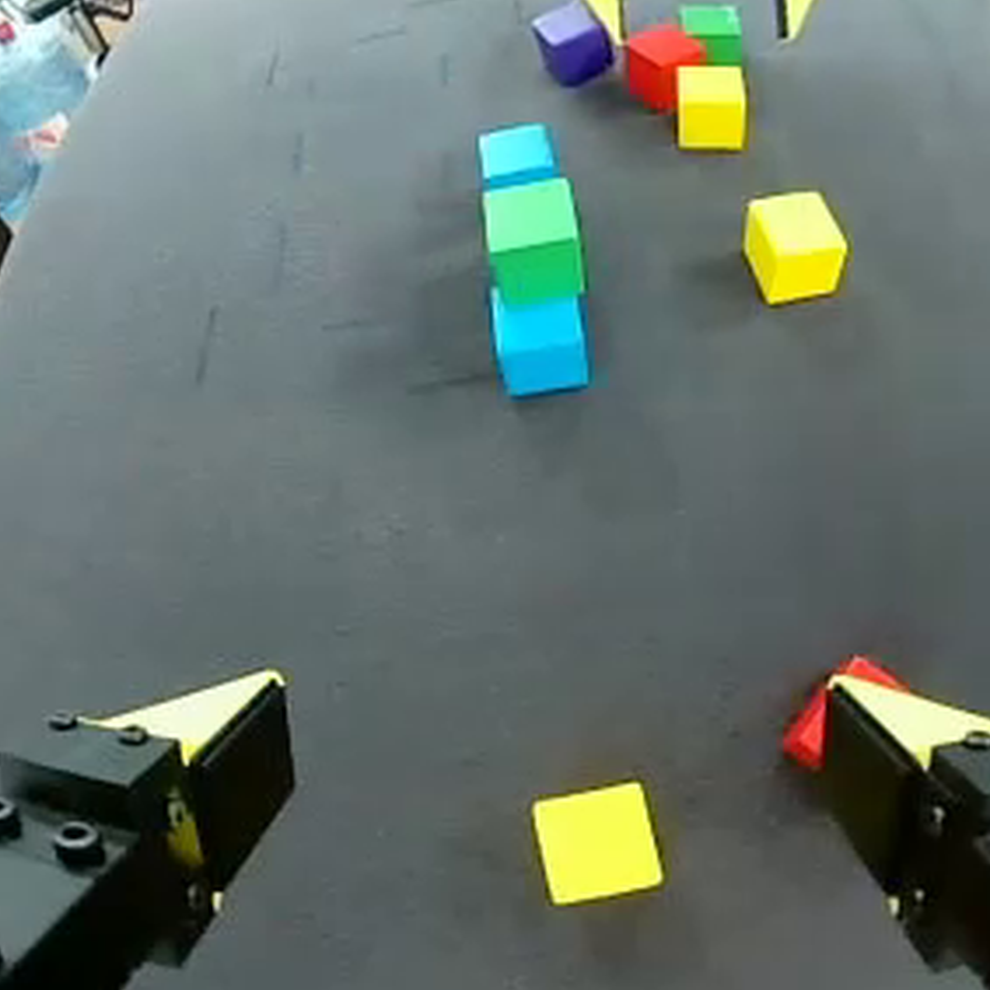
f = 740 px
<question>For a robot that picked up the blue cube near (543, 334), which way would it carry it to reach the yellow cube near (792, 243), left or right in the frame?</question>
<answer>right</answer>
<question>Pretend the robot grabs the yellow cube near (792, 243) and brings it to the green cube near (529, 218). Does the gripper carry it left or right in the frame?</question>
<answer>left</answer>
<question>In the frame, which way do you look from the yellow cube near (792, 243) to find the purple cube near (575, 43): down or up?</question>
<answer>up</answer>
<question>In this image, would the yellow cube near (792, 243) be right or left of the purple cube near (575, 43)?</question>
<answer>right</answer>
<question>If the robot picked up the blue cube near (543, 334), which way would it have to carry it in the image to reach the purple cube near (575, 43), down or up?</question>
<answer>up</answer>
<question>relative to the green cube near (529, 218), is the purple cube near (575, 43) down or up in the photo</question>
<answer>up</answer>
